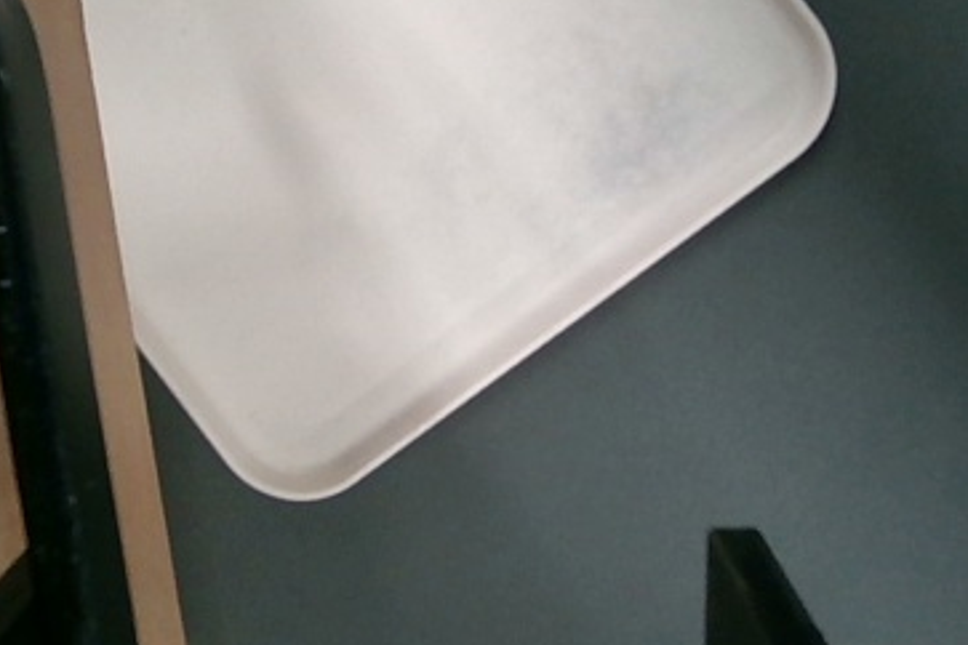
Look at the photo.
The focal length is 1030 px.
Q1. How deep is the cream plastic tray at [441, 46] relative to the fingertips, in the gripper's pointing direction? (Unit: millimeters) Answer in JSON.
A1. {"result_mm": 233}

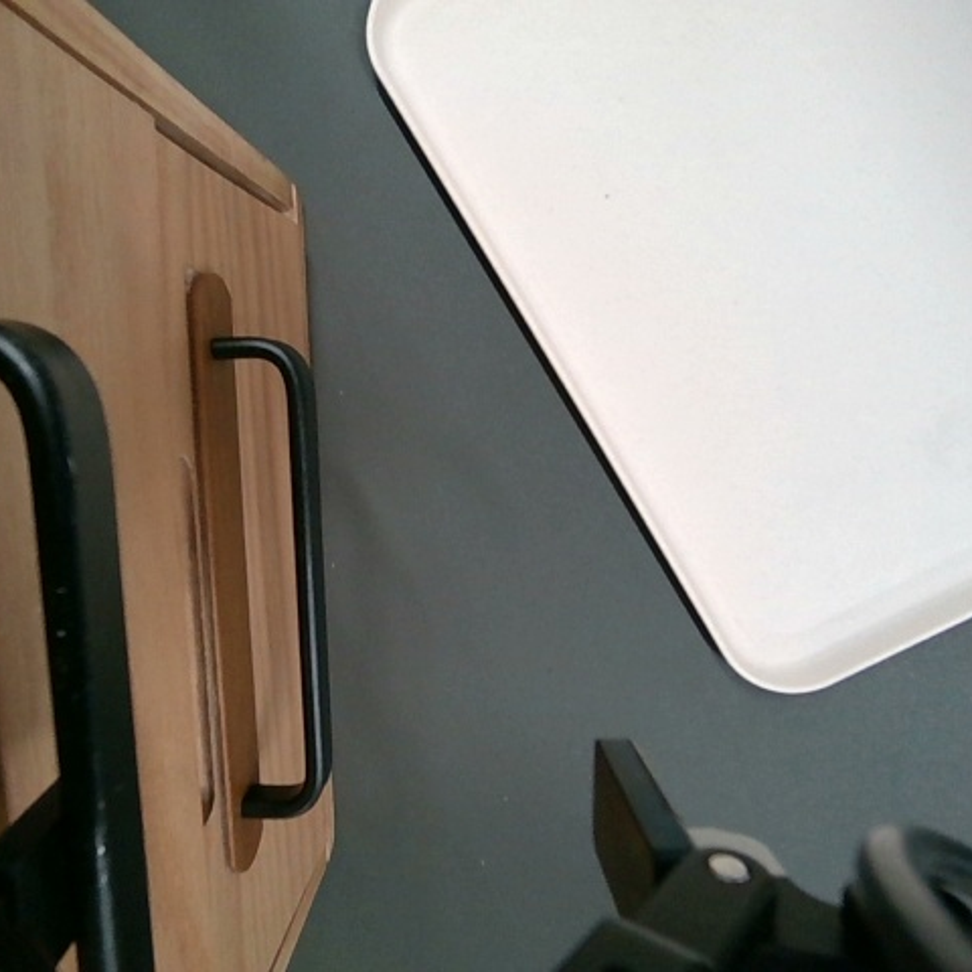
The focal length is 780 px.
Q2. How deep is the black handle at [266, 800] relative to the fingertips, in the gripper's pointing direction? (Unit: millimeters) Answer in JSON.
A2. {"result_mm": 111}

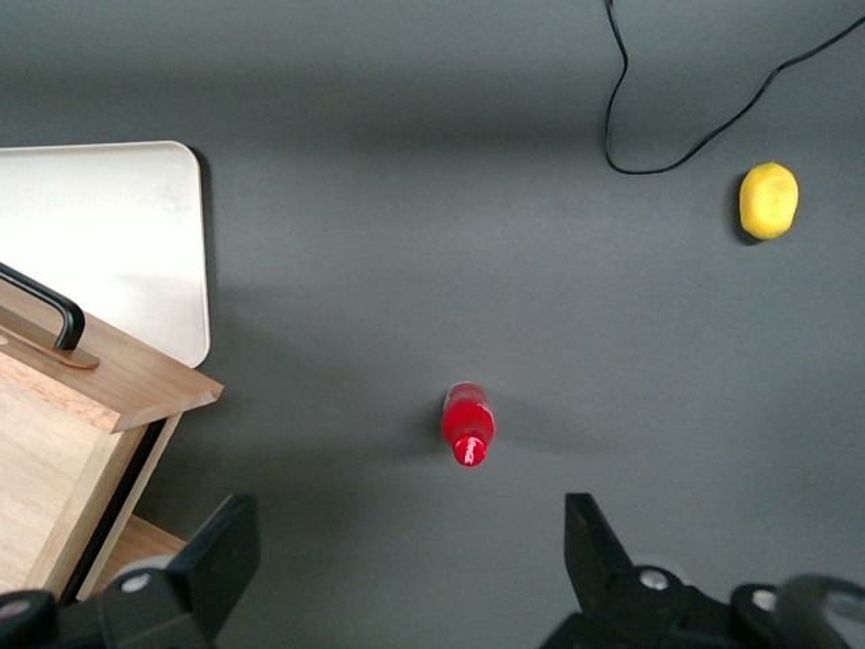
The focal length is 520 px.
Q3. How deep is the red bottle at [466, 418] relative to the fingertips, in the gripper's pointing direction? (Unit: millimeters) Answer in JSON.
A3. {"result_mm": 316}

